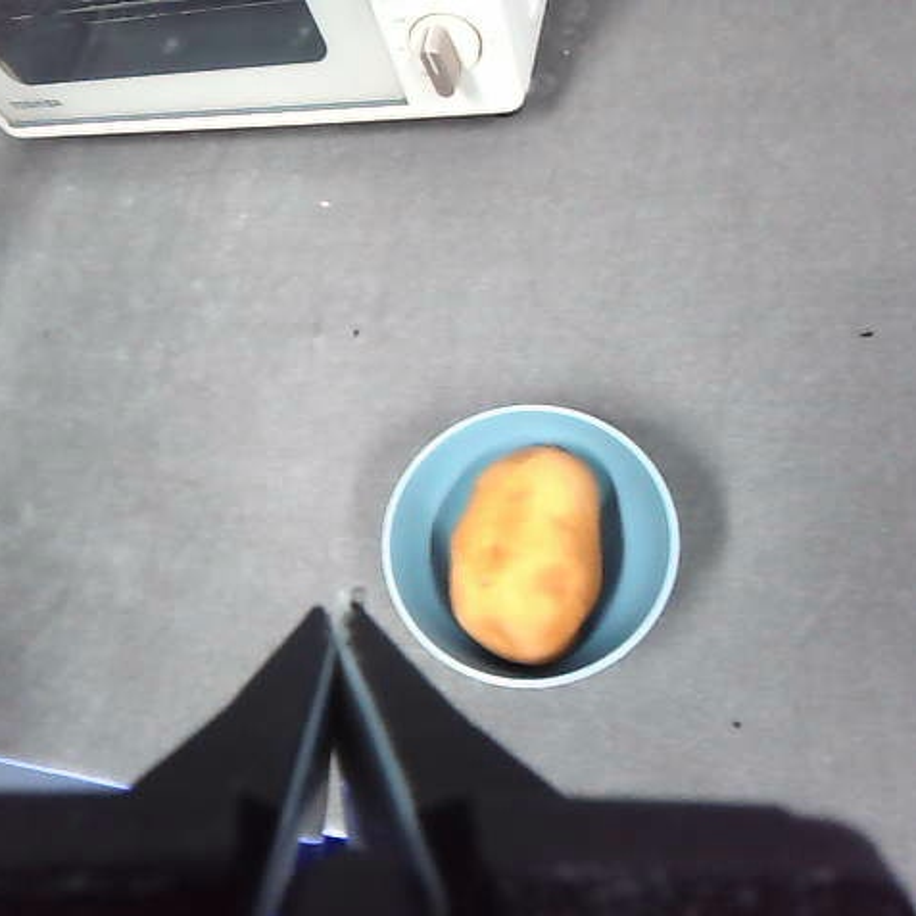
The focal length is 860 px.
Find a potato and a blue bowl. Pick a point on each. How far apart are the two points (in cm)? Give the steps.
Potato: pixel (527, 538), depth ≈ 35.6 cm
Blue bowl: pixel (433, 490), depth ≈ 40.0 cm
Offset in the image plane ≈ 3.9 cm
Depth offset = 40.0 − 35.6 = 4.4 cm
Total distance = √(offset in the image plane² + depth offset²) = √(3.9² + 4.4²) = 5.9 cm
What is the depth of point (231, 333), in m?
0.517
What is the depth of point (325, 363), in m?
0.487
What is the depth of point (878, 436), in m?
0.379
